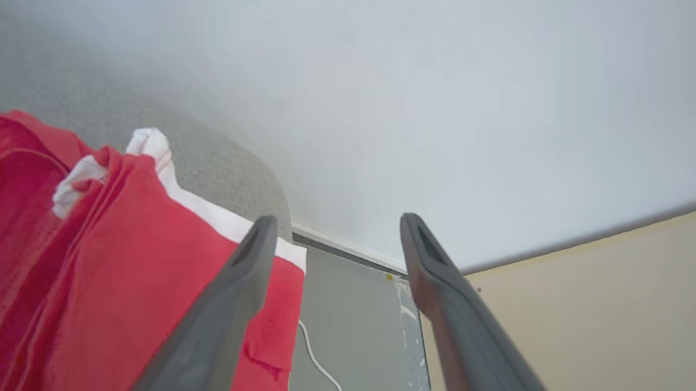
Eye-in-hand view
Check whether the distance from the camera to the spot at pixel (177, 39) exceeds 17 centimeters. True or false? true
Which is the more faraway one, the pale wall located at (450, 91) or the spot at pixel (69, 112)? pale wall located at (450, 91)
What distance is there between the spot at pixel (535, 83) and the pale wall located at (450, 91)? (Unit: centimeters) 10.1
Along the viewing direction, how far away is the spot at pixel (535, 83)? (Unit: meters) 0.373
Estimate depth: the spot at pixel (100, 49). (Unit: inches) 13.0
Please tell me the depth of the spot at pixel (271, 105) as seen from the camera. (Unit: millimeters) 392
